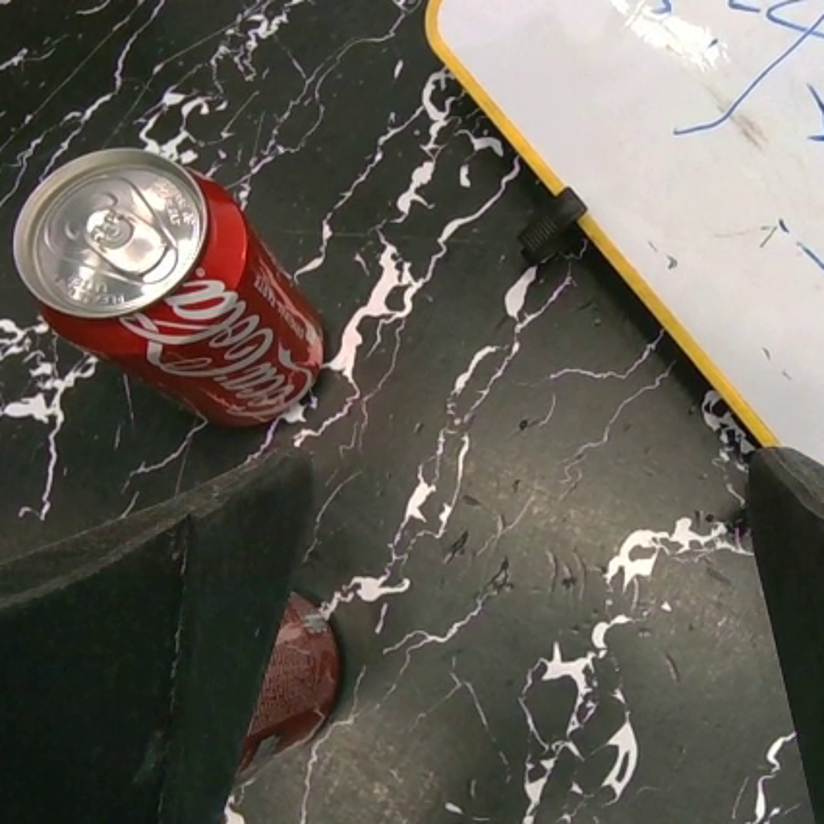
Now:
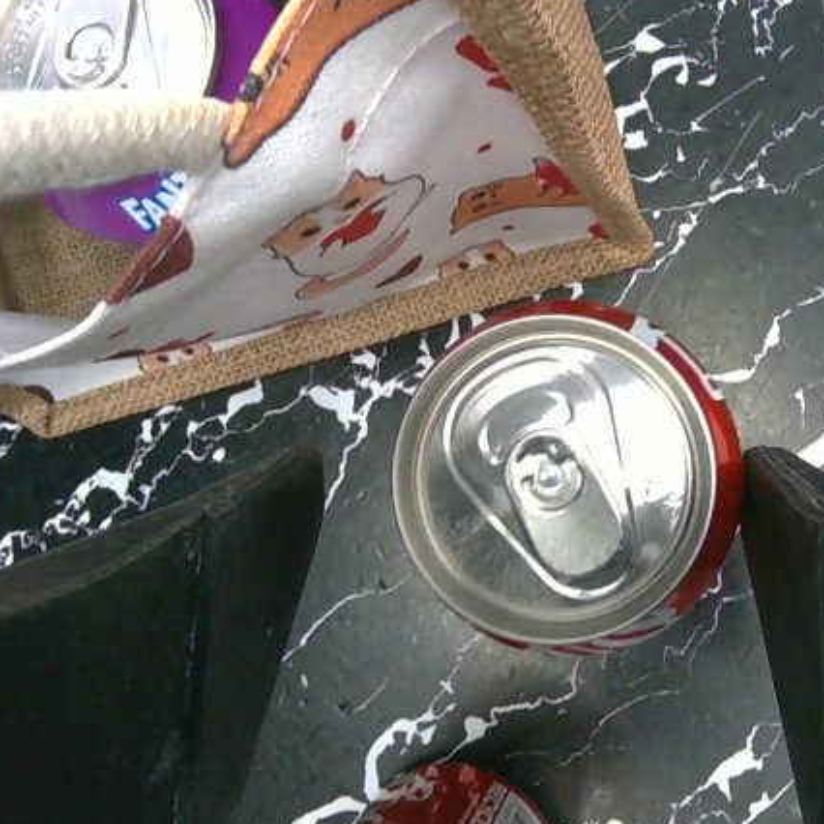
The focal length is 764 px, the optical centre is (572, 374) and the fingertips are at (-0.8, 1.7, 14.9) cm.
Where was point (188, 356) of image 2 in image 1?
out of view
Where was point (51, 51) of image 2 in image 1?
out of view
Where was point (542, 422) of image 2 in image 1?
[99, 209]
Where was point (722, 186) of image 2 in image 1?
[257, 161]
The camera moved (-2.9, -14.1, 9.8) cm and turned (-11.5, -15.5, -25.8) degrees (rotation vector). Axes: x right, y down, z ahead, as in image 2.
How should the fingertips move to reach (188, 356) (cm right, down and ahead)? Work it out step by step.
Same point in image 1: out of view, so can't triangulate
Depth ≈ 25.0 cm
Right of the camera = (x - centre x) * depth / focal length = (188 - 572) * 25.0 / 764 = -12.6 cm
Down from the camera = (y - centre y) * depth / focal length = (356 - 374) * 25.0 / 764 = -0.6 cm
From the fingertips = (right, down, depth) - fingertips = (-12.6, -0.6, 25.0) - (-0.8, 1.7, 14.9) = (-11.8, -2.3, 10.1) cm
Between the fingers? no
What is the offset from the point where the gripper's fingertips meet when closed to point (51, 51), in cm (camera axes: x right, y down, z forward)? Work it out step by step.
Same point in image 1: out of view, so can't triangulate
Depth ≈ 14.6 cm
Right of the camera ≈ -10.1 cm
Down from the camera ≈ -6.3 cm
From the fingertips = (right, down, depth) - fingertips = (-10.1, -6.3, 14.6) - (-0.8, 1.7, 14.9) = (-9.3, -8.0, -0.3) cm
Between the fingers? no
